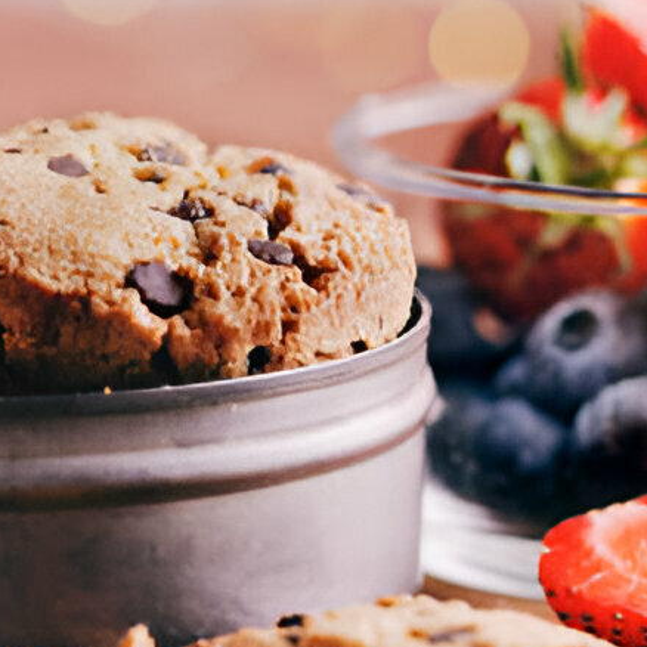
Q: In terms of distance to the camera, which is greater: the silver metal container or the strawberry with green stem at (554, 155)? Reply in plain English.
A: Depth comparison of the silver metal container and the strawberry with green stem at (554, 155): the farther is the strawberry with green stem.
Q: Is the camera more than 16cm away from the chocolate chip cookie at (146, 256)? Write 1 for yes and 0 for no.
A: 1
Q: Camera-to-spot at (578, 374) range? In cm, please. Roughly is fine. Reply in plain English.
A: The scene depth at the spot at (578, 374) is 35cm.
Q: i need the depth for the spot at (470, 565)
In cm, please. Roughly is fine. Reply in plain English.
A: The distance between the lens and the spot at (470, 565) is 36cm.
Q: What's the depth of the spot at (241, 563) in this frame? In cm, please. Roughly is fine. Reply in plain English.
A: Judging by eye, the spot at (241, 563) is 31cm from the camera.
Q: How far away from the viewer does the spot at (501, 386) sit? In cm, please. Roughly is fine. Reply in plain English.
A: The camera is separated from the spot at (501, 386) by 36cm.
